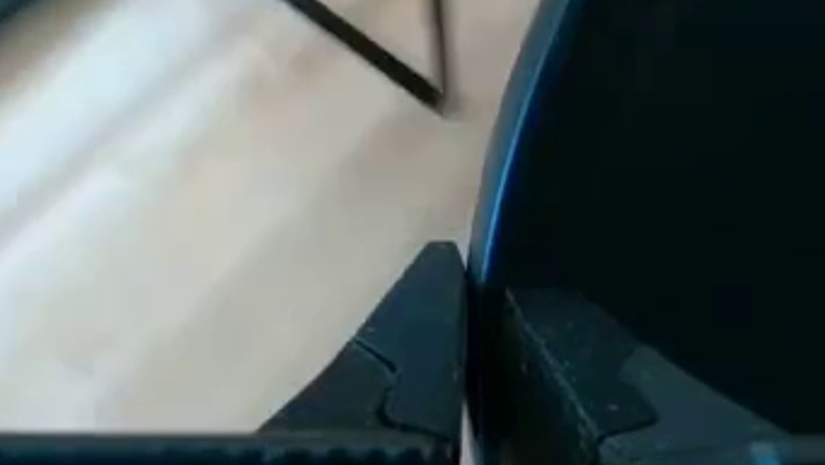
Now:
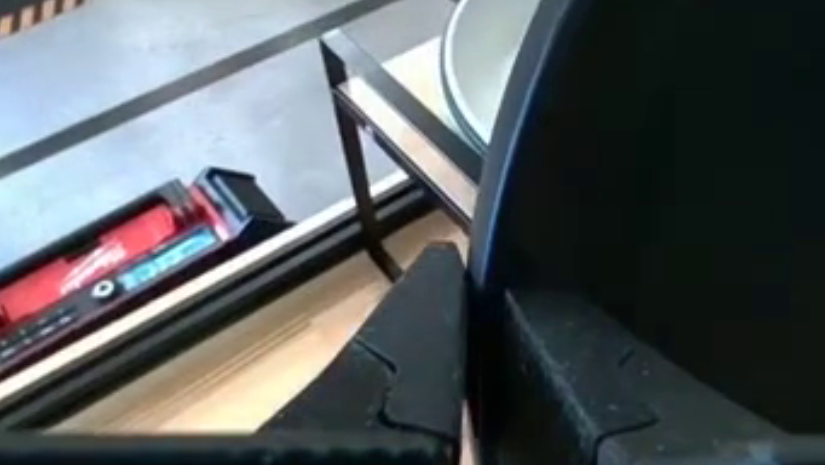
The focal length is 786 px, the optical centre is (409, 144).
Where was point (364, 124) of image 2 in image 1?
out of view
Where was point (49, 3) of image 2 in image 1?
out of view
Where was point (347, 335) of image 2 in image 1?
out of view
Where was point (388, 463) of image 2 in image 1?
on the gripper
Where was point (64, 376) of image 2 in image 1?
out of view
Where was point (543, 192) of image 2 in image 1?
on the gripper
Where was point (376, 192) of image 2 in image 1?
out of view
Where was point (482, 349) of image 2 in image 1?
on the gripper
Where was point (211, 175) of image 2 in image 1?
out of view
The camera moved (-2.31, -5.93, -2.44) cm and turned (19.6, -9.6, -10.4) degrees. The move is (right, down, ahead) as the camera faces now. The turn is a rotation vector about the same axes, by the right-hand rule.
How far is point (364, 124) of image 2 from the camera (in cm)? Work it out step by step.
Match in image 1: out of view, so can't triangulate
Estimated depth ≈ 38.4 cm
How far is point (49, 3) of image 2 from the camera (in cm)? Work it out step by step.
Match in image 1: out of view, so can't triangulate
Estimated depth ≈ 239.2 cm
